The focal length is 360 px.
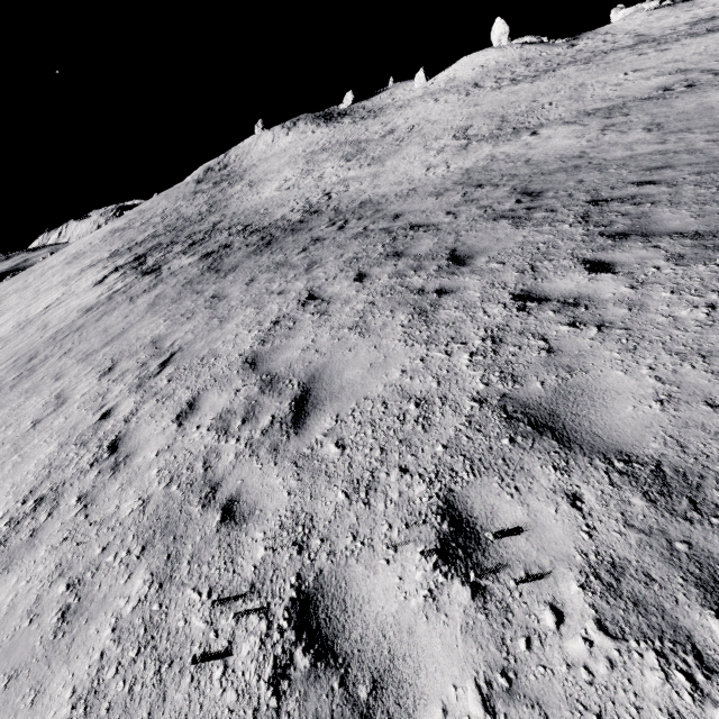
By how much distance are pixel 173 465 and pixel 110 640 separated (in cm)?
173

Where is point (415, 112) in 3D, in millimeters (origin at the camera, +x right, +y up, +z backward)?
(6115, 27116, -39531)

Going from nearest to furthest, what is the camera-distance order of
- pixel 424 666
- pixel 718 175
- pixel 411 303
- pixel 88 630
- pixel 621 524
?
pixel 424 666 < pixel 621 524 < pixel 88 630 < pixel 411 303 < pixel 718 175

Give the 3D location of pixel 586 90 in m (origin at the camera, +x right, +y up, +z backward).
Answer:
(13.05, 15.44, -20.62)

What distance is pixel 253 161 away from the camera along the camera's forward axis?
59.1m

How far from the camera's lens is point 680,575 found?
1795mm

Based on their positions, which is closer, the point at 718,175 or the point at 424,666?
the point at 424,666

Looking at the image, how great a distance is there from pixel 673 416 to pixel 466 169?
16.0 m

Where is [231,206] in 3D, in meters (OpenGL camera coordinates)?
(-12.37, 14.88, -34.88)

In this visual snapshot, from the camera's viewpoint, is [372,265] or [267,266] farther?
[267,266]

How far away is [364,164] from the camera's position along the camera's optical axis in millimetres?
28156

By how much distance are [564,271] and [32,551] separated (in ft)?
23.0

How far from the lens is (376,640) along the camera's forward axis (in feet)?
6.59

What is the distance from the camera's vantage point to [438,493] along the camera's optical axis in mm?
2631

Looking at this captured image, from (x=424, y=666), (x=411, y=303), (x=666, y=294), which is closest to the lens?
(x=424, y=666)

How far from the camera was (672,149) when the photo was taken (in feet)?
28.4

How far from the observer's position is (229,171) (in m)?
58.8

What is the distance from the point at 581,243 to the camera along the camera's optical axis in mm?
5422

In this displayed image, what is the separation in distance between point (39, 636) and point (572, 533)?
13.1 ft

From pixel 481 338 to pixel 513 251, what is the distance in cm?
276

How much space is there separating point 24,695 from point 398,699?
267 cm

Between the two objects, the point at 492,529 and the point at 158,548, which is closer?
the point at 492,529

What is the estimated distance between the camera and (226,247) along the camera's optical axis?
1666 cm
